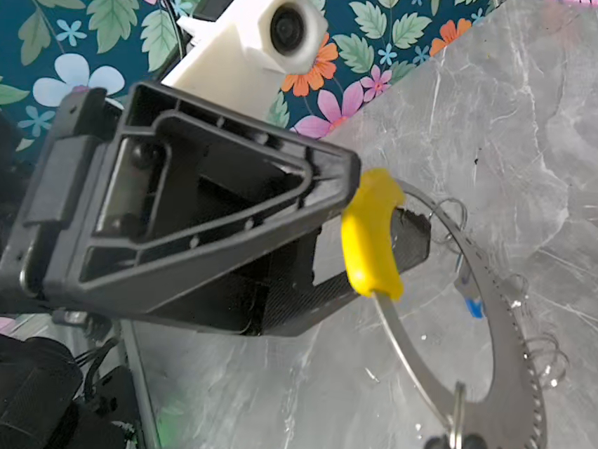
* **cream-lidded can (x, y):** Not visible
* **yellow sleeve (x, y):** column 371, row 235
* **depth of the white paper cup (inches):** No white paper cup visible
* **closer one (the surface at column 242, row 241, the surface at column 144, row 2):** surface at column 242, row 241
